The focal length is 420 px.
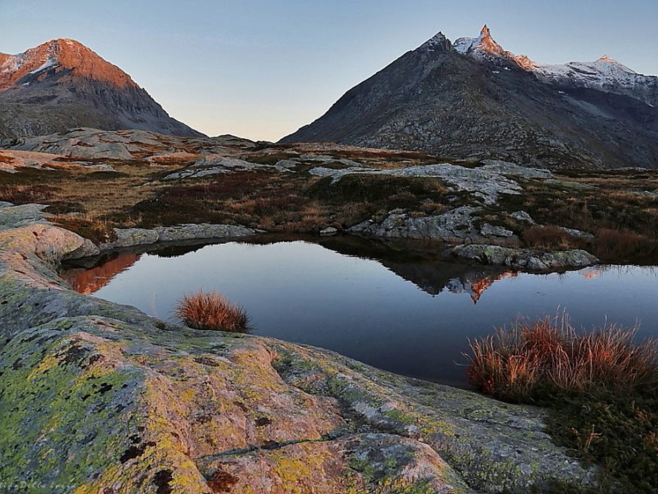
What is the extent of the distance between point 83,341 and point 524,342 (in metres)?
10.7

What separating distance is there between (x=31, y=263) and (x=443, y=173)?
135 feet

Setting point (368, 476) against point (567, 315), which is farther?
point (567, 315)

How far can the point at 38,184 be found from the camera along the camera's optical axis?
52411 mm

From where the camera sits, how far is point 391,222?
1370 inches

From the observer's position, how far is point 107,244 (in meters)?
28.2

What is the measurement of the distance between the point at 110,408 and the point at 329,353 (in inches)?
254

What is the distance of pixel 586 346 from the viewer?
10.3 meters

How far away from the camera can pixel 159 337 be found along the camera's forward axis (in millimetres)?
7695

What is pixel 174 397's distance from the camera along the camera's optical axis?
4772 millimetres

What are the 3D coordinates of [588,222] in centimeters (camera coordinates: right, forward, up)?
(2016, 3229, 194)

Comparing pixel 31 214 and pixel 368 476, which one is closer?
pixel 368 476

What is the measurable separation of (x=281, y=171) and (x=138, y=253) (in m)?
42.1

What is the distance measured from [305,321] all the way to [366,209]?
24405mm

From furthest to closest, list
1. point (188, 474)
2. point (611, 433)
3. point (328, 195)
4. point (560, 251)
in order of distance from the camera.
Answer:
point (328, 195), point (560, 251), point (611, 433), point (188, 474)

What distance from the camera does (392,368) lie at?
12210 millimetres

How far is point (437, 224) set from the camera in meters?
32.6

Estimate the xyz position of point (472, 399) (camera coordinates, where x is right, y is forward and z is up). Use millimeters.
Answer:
(2976, 8615, -3168)

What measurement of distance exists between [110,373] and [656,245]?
33.1 metres

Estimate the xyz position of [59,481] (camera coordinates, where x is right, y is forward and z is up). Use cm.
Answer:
(-239, 368, -208)

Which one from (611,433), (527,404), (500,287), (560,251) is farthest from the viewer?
(560,251)

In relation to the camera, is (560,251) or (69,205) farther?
(69,205)

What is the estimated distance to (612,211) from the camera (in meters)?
33.9
